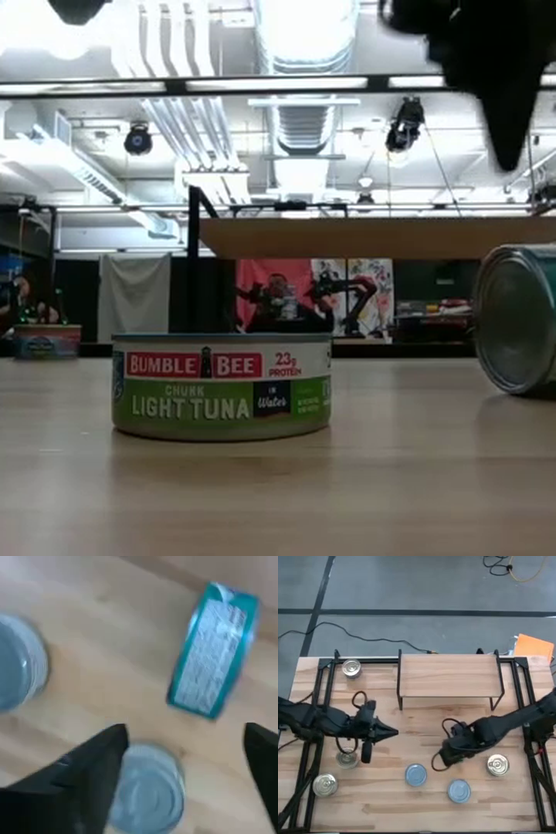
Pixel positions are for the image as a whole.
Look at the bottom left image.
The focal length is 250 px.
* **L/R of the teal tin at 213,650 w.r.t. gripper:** right
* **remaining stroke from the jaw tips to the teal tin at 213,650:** 2.9 centimetres
